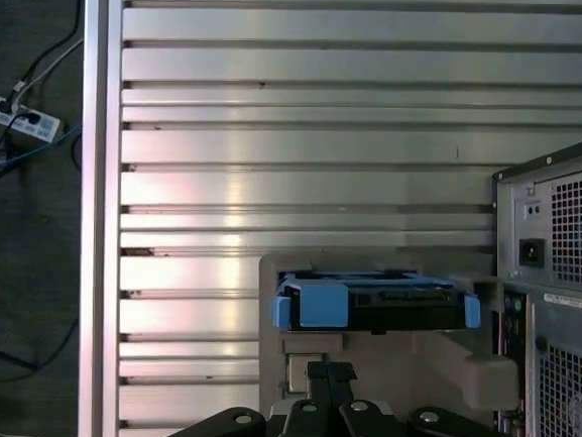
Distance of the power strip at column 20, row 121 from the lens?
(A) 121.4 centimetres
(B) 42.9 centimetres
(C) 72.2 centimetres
A
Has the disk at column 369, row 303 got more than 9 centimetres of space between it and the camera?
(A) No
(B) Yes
B
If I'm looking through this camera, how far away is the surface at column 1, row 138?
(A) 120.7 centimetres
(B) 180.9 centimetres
A
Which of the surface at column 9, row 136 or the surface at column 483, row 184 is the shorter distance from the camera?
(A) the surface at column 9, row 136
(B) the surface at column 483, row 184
B
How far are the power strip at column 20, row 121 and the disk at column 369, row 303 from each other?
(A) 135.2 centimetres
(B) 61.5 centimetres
A
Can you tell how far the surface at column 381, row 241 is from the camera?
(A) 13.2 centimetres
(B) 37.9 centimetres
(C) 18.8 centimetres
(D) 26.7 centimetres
B
